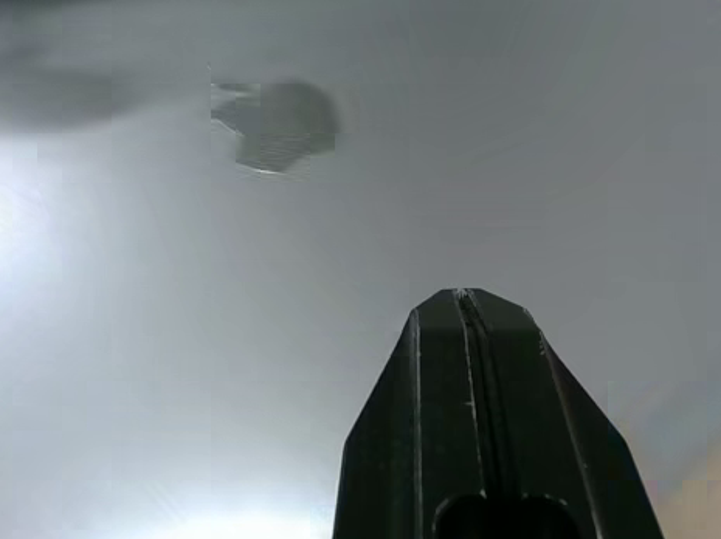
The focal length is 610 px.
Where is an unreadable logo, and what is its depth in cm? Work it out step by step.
Pixel: (273, 127)
Edge pixels: (227, 127), (338, 127)
Apparent size = 338 - 227 = 111 px
Real size: about 2.7 cm
Depth = focal length * real size / apparent size = 610 * 2.7 / 111 = 14.8 cm
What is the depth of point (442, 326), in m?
0.08
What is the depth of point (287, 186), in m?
0.13
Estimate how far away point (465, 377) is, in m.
0.07
